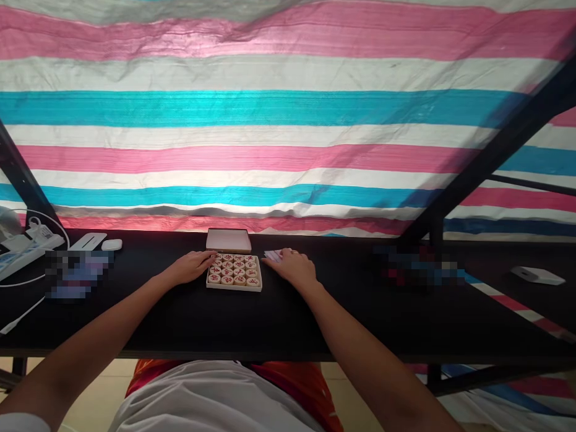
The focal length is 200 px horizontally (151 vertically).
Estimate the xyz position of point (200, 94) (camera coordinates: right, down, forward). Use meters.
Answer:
(-0.149, -0.286, 0.324)

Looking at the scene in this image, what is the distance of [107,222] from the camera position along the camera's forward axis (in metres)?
0.46

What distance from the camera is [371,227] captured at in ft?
2.57

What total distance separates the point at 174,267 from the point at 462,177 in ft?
2.61

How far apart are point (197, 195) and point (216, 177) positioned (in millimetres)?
84

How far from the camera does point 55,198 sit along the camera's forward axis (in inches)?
14.10

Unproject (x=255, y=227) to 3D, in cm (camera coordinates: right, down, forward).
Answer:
(-9.9, 4.6, 62.0)

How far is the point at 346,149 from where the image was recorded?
1.849ft

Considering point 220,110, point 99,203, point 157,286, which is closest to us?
point 157,286

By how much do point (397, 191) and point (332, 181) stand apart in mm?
186

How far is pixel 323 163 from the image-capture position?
1.861 feet

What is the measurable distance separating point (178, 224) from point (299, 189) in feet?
1.26

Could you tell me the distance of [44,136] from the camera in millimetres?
279

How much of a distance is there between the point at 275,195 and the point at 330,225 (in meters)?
0.24

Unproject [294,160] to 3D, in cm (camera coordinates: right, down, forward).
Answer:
(1.1, -17.5, 51.1)

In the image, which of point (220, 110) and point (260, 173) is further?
point (260, 173)

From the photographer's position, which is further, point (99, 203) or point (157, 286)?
point (99, 203)

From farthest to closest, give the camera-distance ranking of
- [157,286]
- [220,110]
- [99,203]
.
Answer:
1. [99,203]
2. [220,110]
3. [157,286]

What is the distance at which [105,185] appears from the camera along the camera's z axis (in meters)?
0.36

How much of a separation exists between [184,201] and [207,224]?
0.422ft

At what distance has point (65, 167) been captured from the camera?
1.050 ft

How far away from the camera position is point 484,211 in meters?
0.88
